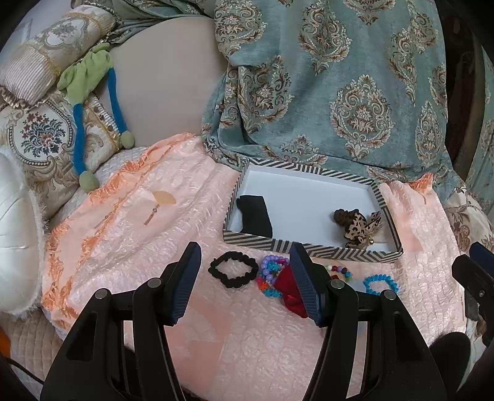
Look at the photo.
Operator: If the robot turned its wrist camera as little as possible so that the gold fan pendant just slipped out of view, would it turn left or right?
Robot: right
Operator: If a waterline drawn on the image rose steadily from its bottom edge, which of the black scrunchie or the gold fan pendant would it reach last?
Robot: the gold fan pendant
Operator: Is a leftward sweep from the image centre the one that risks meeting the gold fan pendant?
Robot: yes
